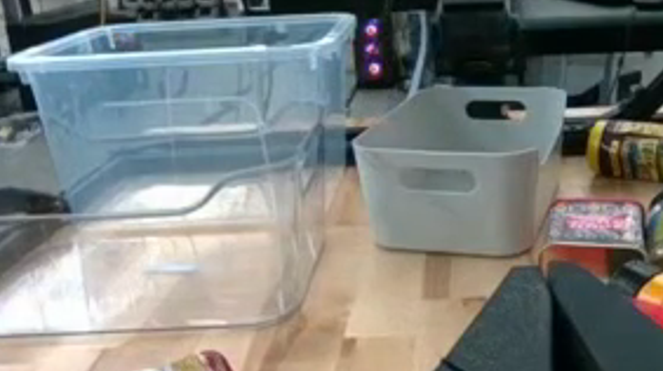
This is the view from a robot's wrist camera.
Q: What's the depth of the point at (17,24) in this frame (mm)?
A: 4447 millimetres.
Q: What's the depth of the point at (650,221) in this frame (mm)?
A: 485 millimetres.
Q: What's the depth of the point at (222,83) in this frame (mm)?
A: 610 millimetres.
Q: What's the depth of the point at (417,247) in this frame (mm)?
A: 564 millimetres.
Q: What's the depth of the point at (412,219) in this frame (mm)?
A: 553 millimetres.
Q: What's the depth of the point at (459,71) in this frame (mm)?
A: 728 millimetres.
